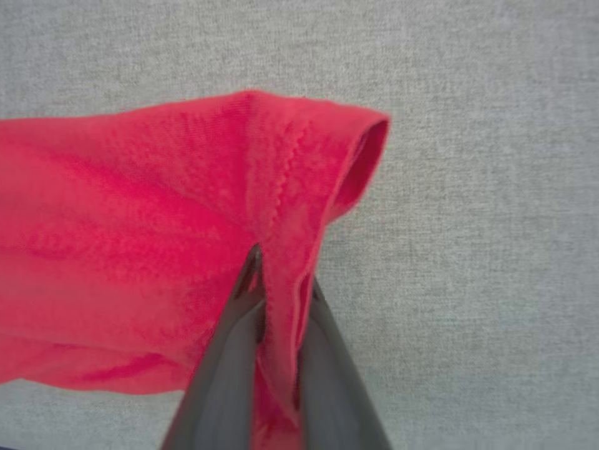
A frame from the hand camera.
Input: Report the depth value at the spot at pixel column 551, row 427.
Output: The camera is 14.3 cm from the spot at pixel column 551, row 427.
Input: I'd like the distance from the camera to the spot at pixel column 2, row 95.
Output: 12.5 cm or so.
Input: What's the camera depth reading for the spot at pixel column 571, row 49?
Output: It's about 13.2 cm away.
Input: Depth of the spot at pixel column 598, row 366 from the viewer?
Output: Looks like 13.9 cm.
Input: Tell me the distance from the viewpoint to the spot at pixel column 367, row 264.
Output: That's 13.4 cm.
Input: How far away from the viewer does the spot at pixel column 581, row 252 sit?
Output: Around 13.5 cm.
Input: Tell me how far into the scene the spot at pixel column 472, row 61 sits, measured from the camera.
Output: Approximately 13.1 cm.
